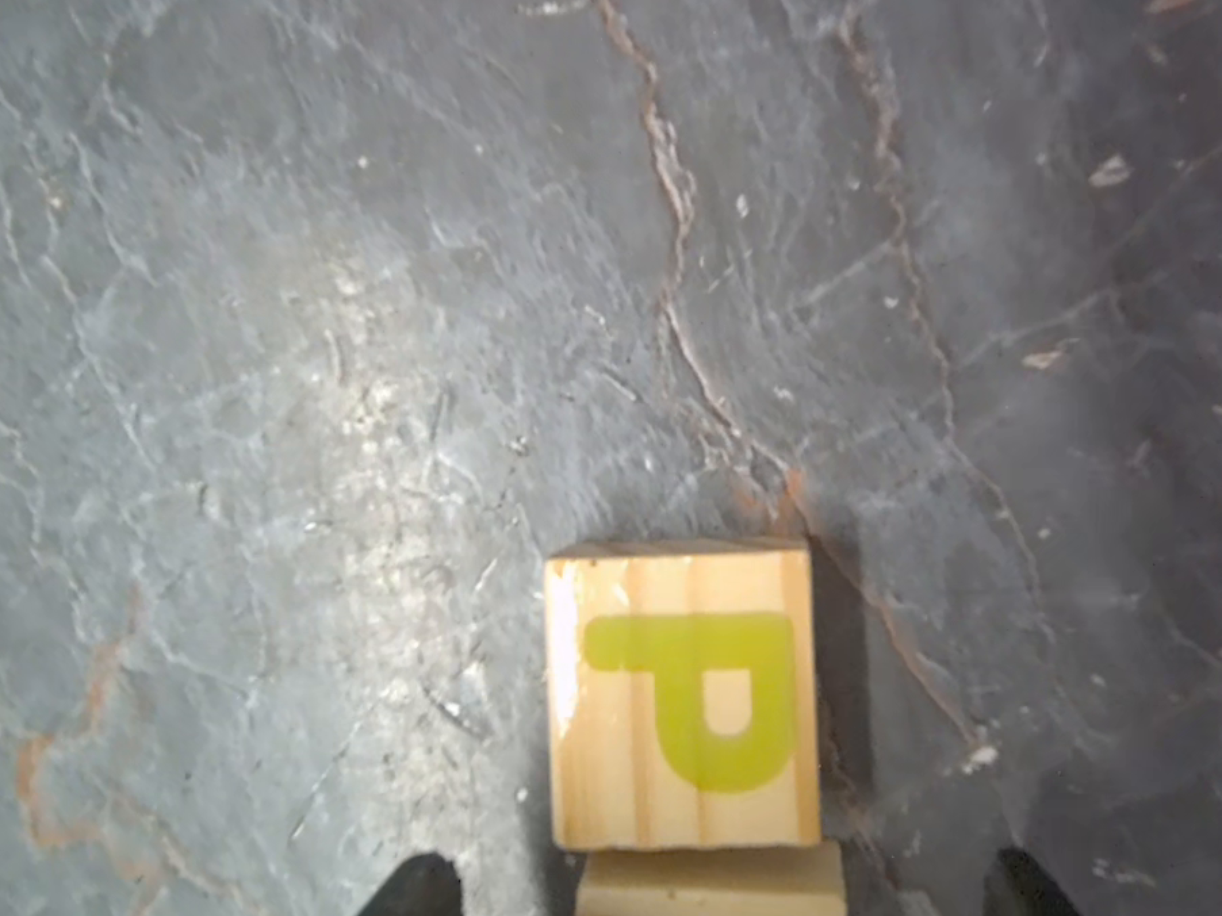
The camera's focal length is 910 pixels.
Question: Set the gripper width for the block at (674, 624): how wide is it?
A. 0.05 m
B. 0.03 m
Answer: B

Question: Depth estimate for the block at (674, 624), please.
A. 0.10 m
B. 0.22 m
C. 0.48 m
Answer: A

